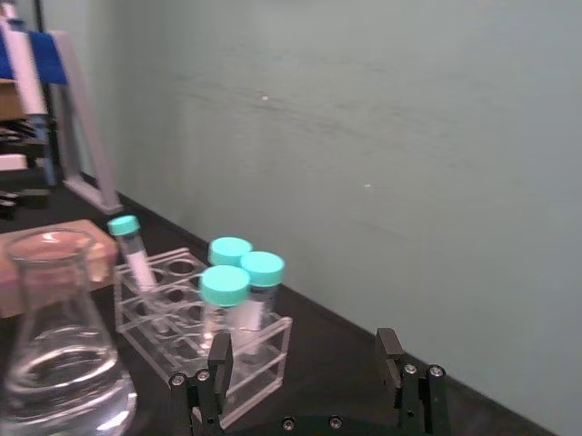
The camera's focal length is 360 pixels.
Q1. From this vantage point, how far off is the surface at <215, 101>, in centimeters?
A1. 98.5 cm.

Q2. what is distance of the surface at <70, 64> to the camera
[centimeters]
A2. 51.8 cm.

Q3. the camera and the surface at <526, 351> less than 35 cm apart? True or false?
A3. False.

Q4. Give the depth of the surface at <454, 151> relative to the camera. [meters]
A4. 0.642 m.

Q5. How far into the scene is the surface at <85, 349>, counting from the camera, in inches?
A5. 9.1 in.

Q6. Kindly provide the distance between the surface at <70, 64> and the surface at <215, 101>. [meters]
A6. 0.491 m.

